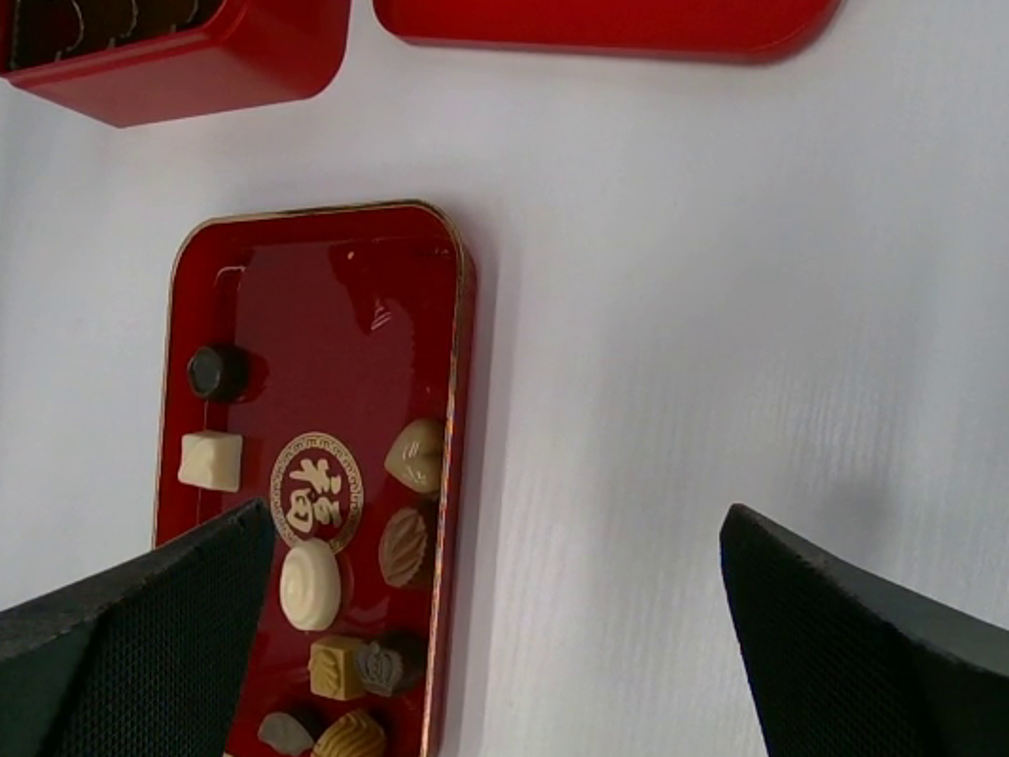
> To push the red rectangular tray at (271, 46) off the farther of the photo's left and right edges, which side of it do I poke, left or right? Return JSON.
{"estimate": "left"}
> Suppose the left side of the image were blacked out. Would the part of the red rectangular tray at (271, 46) be hidden? Return JSON.
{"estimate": "yes"}
